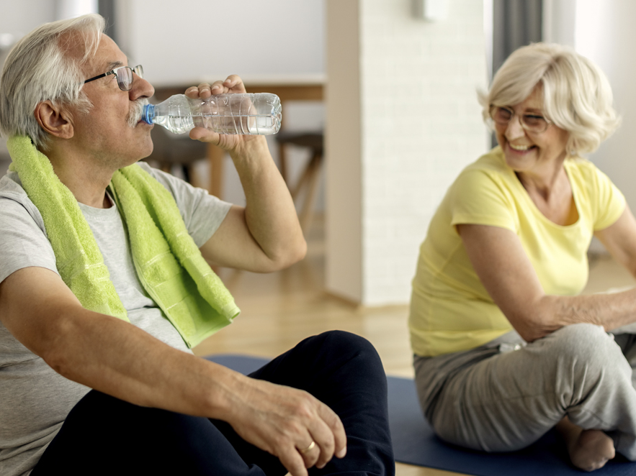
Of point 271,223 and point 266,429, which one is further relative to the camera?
point 271,223

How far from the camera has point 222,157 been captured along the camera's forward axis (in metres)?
3.89

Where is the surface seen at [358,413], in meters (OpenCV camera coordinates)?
(0.06, 0.27, 1.23)

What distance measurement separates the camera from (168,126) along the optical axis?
4.79 ft

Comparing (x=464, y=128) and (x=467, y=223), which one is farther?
(x=464, y=128)

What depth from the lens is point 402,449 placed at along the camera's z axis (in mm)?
1834

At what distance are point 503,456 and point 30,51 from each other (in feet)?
4.20

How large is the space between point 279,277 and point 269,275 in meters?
0.07

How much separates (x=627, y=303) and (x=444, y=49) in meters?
1.82

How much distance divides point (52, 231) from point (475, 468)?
1.04 meters

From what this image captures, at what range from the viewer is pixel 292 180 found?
6286mm

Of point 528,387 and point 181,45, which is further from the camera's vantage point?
point 181,45

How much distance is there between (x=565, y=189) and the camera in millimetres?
1872

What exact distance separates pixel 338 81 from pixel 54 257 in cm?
235

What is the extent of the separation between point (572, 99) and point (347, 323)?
60.0 inches

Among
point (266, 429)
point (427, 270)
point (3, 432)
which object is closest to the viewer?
point (266, 429)

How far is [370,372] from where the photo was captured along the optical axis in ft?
4.22

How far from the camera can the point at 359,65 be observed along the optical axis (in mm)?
3148

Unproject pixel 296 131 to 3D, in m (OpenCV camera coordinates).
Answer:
(-0.14, -0.69, 5.12)

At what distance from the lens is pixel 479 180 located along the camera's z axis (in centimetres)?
174

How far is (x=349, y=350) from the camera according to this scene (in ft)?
4.27

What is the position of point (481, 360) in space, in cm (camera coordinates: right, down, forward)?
(36, 27, 178)

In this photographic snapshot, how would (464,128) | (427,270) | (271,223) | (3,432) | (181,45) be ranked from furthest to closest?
(181,45) > (464,128) > (427,270) > (271,223) > (3,432)
